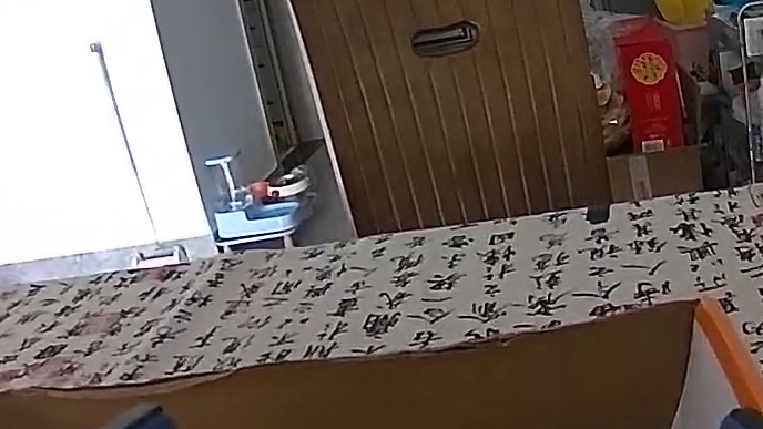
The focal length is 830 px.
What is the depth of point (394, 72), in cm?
107.9
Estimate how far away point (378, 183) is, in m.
1.095
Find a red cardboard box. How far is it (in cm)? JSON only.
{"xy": [641, 41], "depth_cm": 172.7}
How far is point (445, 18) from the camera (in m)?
1.087
